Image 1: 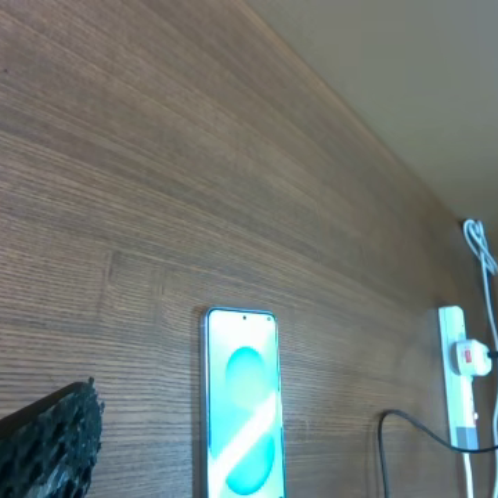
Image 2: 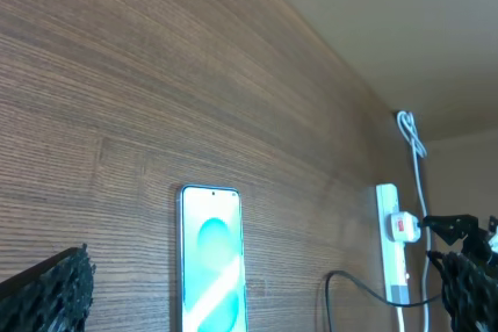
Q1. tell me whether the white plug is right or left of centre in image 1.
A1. right

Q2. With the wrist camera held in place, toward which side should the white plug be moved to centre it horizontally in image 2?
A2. left

